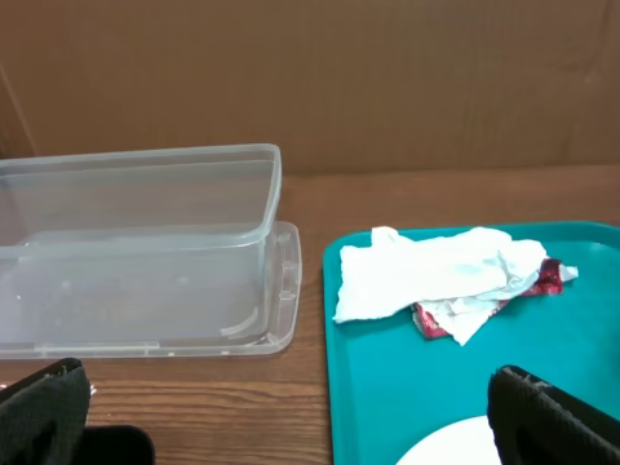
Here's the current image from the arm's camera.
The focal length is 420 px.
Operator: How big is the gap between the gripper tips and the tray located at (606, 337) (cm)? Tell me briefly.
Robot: Around 31.6 centimeters to the tray.
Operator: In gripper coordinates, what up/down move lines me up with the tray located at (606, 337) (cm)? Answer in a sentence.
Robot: You'd move 13.1 centimeters down.
